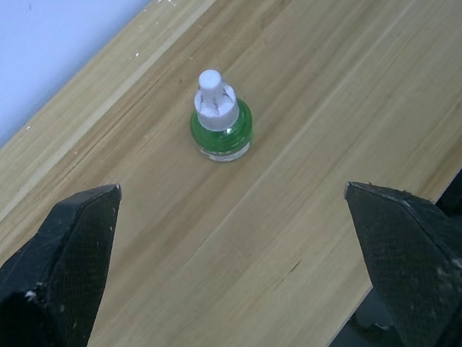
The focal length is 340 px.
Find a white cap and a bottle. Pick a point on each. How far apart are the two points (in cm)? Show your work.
White cap: at (216, 102), depth ≈ 22.1 cm
Bottle: at (221, 122), depth ≈ 24.0 cm
Offset across the image ≈ 1.1 cm
Depth offset = 24.0 - 22.1 = 1.9 cm
Distance = √(offset across the image² + depth offset²) = √(1.1² + 1.9²) = 2.2 cm
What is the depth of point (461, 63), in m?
0.284
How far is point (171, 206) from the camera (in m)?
0.288
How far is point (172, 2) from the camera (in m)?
0.366
